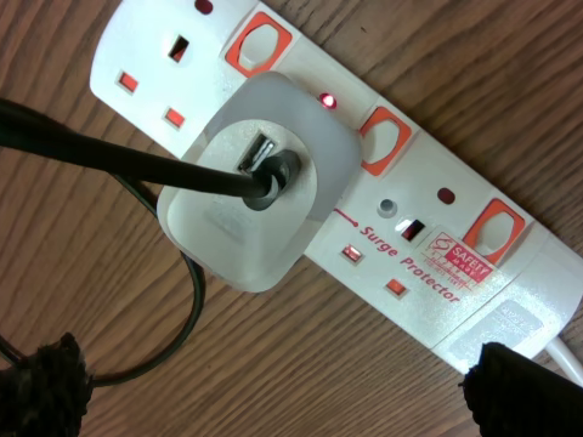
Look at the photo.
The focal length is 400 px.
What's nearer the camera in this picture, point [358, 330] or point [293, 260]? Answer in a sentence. Between point [358, 330] and point [293, 260], the one more in the foreground is point [293, 260].
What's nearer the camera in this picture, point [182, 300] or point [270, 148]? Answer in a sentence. Between point [182, 300] and point [270, 148], the one more in the foreground is point [270, 148].
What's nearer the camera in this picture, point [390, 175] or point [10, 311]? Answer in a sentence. Between point [390, 175] and point [10, 311], the one more in the foreground is point [390, 175].
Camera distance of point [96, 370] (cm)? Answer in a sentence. From where the picture was taken, point [96, 370] is about 23.4 centimeters away.
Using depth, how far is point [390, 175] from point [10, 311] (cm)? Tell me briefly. Straight-line distance, point [390, 175] to point [10, 311]: 23.3 centimeters.
